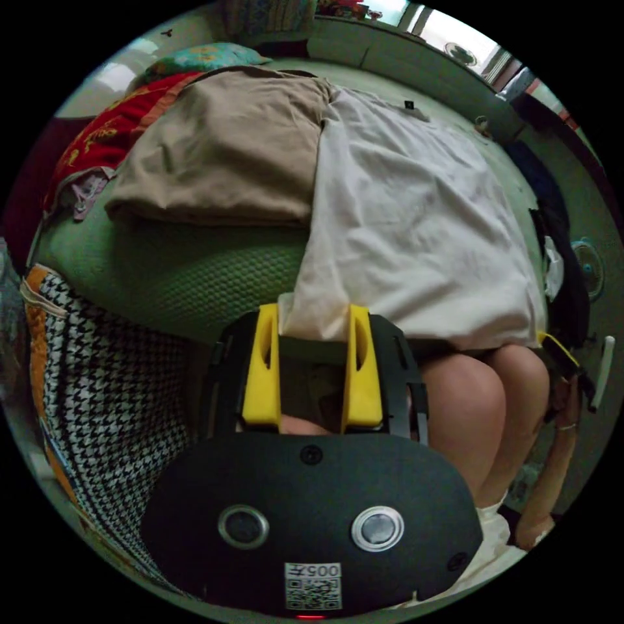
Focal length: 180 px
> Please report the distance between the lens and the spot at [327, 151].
About 18.7 centimetres
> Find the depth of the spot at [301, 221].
About 18.3 centimetres
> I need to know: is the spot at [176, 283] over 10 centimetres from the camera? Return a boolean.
True
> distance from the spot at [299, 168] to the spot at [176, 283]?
About 19.5 centimetres
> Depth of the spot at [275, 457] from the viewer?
About 4.5 centimetres
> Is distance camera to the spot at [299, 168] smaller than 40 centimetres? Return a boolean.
True
